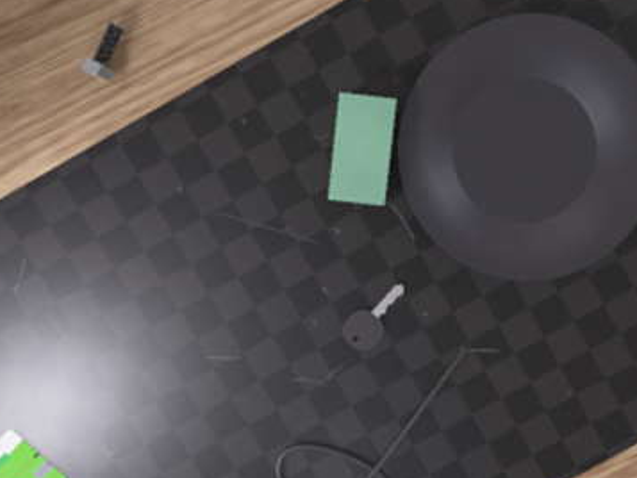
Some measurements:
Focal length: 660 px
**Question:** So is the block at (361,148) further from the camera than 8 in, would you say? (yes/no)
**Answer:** yes

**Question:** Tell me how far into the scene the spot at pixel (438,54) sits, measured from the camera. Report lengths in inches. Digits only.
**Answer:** 16.5

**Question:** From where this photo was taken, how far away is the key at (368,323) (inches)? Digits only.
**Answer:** 17.6

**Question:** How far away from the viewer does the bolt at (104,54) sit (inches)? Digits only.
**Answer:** 17.4

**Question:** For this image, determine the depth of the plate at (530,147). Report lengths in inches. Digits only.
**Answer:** 17.0

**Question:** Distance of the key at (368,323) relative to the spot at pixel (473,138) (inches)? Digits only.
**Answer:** 5.7

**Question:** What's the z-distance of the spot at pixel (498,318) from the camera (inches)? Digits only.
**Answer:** 17.5

